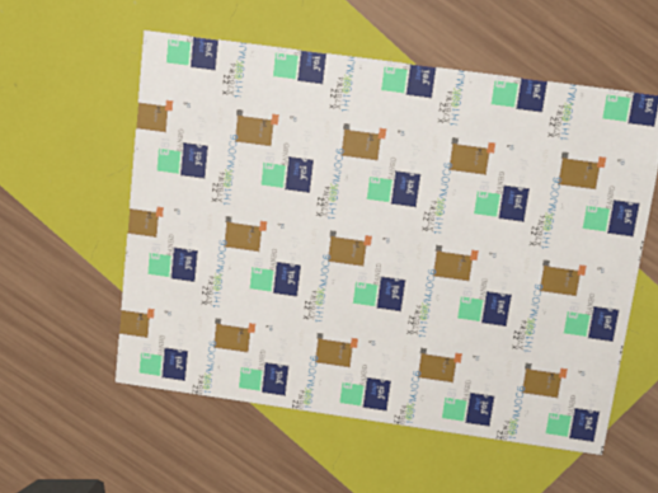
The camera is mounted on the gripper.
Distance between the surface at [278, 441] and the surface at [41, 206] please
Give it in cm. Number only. 20.1
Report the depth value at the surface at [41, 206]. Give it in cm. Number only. 38.7
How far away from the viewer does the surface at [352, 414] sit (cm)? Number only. 38.5
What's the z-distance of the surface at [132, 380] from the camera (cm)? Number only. 39.6
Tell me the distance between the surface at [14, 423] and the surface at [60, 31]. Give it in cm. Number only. 24.2
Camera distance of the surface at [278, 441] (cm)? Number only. 39.3
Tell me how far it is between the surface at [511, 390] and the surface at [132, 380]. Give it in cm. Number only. 22.9
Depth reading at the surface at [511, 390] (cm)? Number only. 37.2
